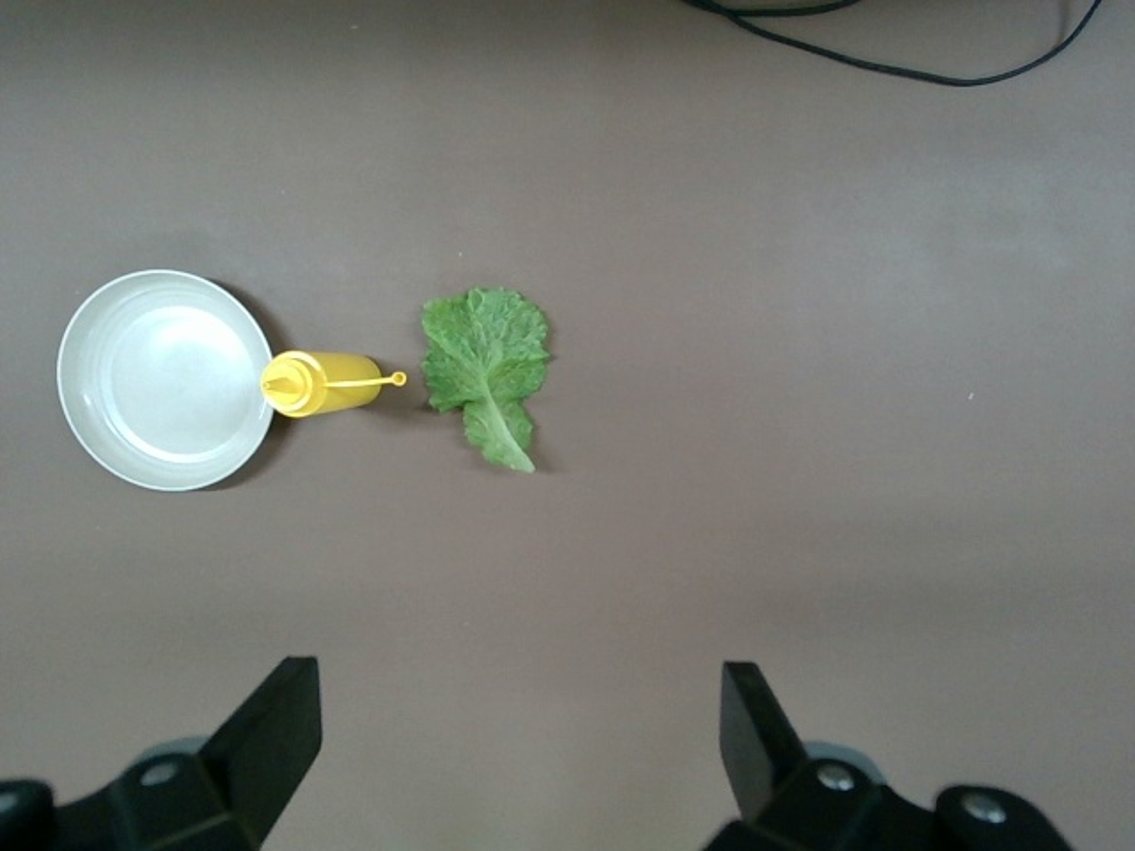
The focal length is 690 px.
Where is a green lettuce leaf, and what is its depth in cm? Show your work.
Pixel: (490, 364)
Edges: (485, 288), (485, 458)
Apparent size = 458 - 288 = 170 px
Real size ≈ 15.2 cm
Distance = focal length * real size / apparent size = 690 * 15.2 / 170 = 61.7 cm
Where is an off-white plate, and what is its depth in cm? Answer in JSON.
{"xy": [160, 378], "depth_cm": 62.8}
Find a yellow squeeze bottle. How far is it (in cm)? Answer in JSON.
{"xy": [318, 385], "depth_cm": 48.3}
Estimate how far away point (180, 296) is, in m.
0.615
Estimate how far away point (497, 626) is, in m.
0.654
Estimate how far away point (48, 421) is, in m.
0.642
